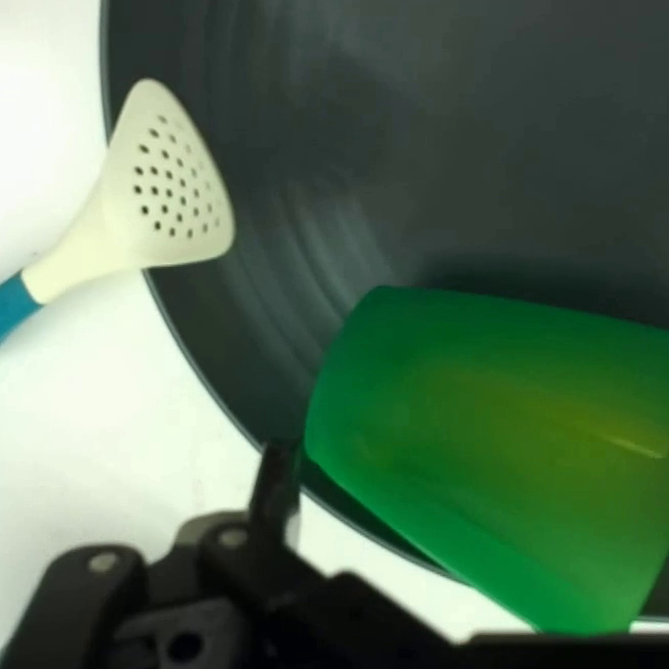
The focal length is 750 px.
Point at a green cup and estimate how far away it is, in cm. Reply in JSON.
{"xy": [514, 417], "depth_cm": 15.5}
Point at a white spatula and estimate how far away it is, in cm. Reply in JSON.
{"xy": [154, 221], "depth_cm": 17.7}
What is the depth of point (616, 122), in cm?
18.9
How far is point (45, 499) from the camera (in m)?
0.282
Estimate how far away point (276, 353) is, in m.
0.225
